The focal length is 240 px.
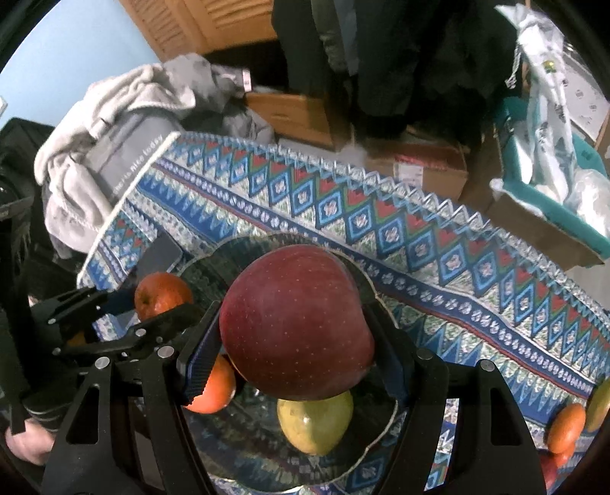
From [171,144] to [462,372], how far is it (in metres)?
0.517

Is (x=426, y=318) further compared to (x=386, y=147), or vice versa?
(x=386, y=147)

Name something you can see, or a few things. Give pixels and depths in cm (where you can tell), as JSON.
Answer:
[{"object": "yellowish fruit", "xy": [601, 400]}, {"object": "red apple", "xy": [296, 322], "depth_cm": 8.1}, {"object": "counter cloth", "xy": [419, 244], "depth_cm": 21.1}, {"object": "yellow-green pear-like fruit", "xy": [315, 425], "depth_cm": 13.1}]

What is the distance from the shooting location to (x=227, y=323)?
0.303 feet

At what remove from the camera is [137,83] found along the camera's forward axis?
32.5cm

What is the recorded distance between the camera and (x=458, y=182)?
460 mm

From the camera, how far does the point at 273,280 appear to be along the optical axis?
8.9 cm

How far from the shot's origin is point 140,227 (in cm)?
34.6

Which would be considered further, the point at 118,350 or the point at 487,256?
the point at 487,256

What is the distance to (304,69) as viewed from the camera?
39.6 cm

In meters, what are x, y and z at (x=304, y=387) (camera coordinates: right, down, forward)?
(0.004, 0.056, 0.082)

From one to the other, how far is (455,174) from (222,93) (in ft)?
2.256

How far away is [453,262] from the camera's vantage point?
0.189 metres

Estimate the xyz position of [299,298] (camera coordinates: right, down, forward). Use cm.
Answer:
(0.1, 1.9, 8.4)

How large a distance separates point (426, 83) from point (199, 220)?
1.622 ft

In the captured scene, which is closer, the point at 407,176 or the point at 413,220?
the point at 413,220

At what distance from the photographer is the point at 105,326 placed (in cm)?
26.9

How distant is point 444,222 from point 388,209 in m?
0.063
